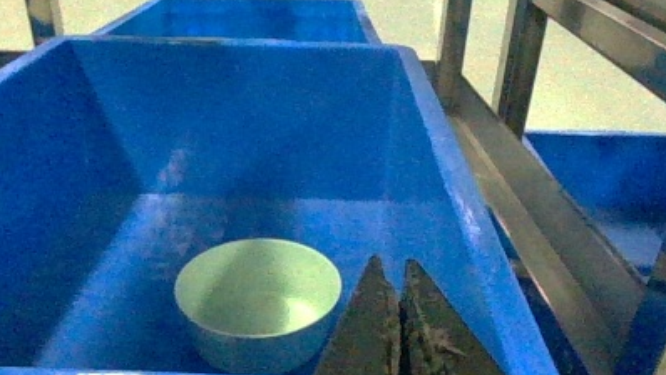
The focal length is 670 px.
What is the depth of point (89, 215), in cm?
67.4
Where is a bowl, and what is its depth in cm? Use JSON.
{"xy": [256, 298], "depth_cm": 54.6}
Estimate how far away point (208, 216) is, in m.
0.69
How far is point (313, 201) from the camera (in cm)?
71.7
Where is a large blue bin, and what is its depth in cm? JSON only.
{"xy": [122, 163], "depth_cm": 71.2}
